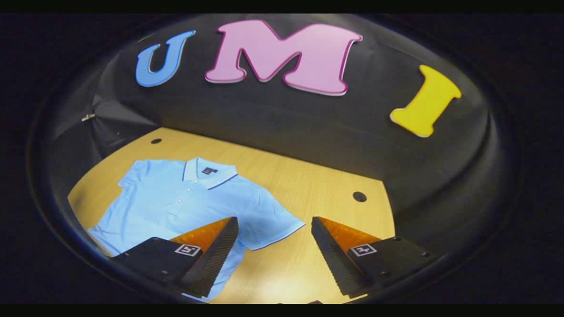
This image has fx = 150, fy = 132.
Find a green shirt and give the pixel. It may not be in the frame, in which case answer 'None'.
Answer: None
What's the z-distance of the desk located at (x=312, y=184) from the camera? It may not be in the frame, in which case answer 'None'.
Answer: 441 mm.
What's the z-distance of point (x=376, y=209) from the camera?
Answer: 395 mm.
